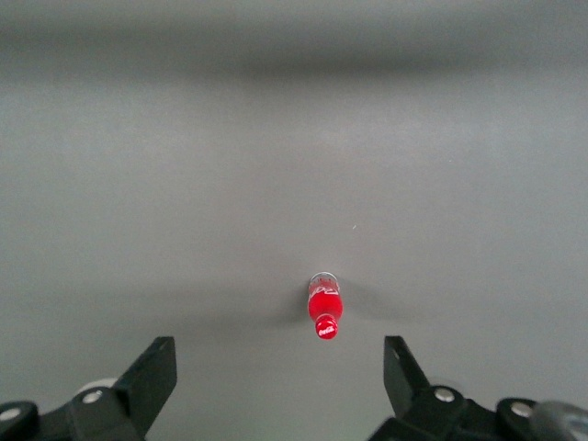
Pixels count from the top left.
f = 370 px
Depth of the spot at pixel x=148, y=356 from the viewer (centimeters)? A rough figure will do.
12 cm.

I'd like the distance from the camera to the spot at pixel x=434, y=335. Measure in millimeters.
650 mm.

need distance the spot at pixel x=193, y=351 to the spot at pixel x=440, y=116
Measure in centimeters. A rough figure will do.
59 cm.

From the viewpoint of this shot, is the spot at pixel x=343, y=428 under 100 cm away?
Yep.

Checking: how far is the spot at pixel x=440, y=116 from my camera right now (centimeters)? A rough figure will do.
59 cm.

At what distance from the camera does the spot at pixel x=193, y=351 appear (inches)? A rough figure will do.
26 in.

